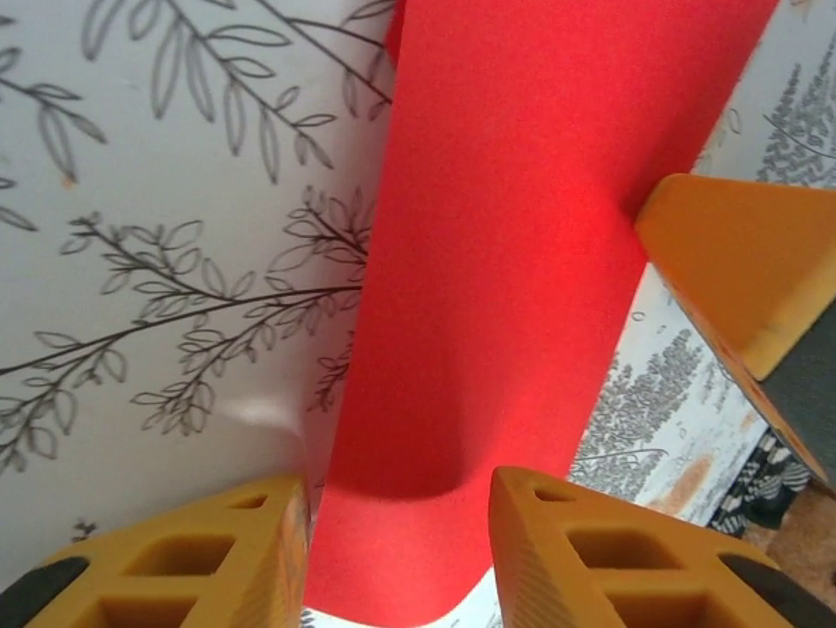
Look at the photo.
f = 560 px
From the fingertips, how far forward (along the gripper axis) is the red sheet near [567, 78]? ~3.1 centimeters.
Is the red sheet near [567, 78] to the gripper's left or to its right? Right.
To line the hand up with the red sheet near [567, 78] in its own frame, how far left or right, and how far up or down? 2.8 centimeters right, 6.4 centimeters up.
